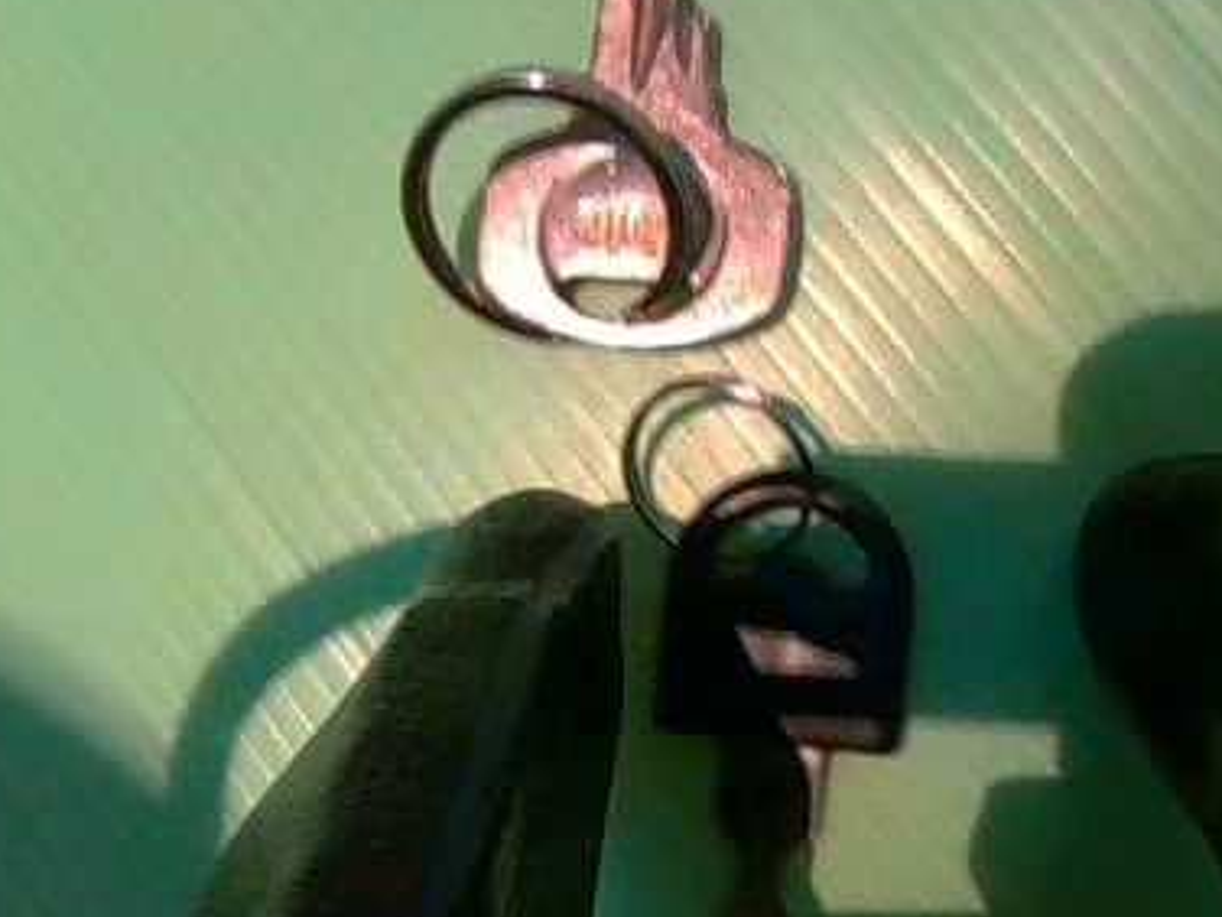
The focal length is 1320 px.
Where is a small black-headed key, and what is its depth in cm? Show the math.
Location: (781, 661)
Opposite edges: (670, 730), (893, 749)
Size in the image = √((893 − 670)² + (749 − 730)²) = 224 px
True size ≈ 1.9 cm
Depth = focal length × true size / size in the image = 1320 × 1.9 / 224 = 11.2 cm
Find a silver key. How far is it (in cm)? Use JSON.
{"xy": [573, 206], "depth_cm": 10.9}
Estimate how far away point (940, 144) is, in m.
0.114
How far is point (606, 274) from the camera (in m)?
0.110
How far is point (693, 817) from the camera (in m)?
0.111
